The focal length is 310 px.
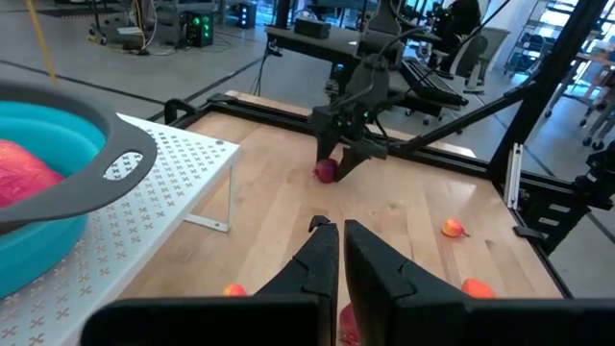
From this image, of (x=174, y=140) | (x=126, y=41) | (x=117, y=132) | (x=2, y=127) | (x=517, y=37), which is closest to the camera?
(x=117, y=132)

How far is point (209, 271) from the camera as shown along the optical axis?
1.262ft

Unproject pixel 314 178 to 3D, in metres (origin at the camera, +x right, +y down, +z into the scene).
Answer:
(0.009, 0.004, 0.615)

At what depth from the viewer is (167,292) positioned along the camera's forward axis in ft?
1.144

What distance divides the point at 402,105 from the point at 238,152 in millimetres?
849

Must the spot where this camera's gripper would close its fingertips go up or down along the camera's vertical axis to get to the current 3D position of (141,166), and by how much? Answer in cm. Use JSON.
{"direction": "up", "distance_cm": 2.4}

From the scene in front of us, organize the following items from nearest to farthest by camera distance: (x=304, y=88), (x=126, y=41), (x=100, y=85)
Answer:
(x=100, y=85) < (x=304, y=88) < (x=126, y=41)

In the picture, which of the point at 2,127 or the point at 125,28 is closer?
the point at 2,127

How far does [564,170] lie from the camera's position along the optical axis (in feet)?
10.034

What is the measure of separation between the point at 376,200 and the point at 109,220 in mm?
447

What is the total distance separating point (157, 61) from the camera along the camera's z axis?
3801 millimetres

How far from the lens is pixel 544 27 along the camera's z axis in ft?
13.716

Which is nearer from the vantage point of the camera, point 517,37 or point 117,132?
point 117,132

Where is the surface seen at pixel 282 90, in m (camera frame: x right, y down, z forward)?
(-0.304, -0.964, 3.513)

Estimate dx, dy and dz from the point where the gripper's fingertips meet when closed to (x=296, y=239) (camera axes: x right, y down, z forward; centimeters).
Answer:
(-3.0, 7.5, 35.1)

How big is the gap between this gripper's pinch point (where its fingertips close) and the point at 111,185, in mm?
123

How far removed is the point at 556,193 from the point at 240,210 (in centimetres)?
73.7

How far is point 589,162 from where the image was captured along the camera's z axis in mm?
739

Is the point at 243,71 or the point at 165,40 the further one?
the point at 165,40

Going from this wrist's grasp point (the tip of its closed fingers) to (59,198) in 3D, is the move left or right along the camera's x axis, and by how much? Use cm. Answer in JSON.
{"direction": "left", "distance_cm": 12.6}

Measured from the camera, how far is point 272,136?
734 mm

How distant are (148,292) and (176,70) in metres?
3.847

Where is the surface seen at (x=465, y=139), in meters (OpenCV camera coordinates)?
(1.533, -0.358, 3.050)

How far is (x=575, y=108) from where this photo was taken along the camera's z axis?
4998 mm

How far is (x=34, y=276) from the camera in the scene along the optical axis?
0.182 metres

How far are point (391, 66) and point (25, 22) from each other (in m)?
5.617

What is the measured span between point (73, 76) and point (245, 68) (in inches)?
76.33
